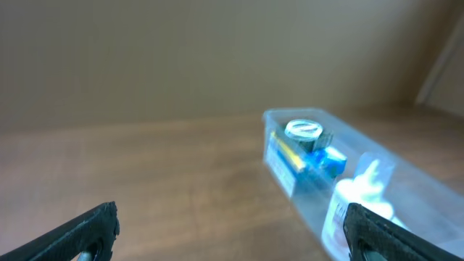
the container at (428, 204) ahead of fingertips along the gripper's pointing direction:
23 centimetres.
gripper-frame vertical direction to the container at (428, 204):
Down.
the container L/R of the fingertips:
Right.
